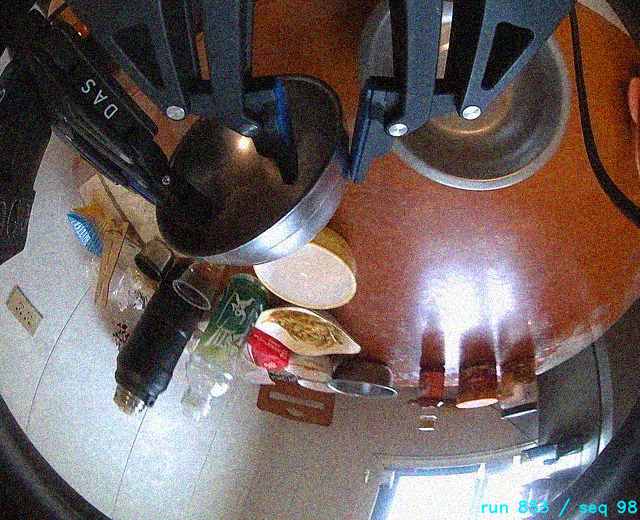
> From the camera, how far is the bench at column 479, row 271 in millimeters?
~251 mm
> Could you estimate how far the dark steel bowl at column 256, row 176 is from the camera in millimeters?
~146 mm
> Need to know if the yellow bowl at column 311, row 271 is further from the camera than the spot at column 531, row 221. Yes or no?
yes
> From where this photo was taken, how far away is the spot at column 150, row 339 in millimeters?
~297 mm
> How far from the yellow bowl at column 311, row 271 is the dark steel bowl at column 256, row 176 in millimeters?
~168 mm
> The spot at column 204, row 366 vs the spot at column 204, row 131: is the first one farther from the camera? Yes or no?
yes
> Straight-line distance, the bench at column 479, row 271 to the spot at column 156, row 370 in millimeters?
~479 mm
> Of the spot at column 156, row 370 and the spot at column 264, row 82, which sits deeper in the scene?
the spot at column 156, row 370
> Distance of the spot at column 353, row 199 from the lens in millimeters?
~233 mm
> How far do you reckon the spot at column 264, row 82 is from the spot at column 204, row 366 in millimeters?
~314 mm
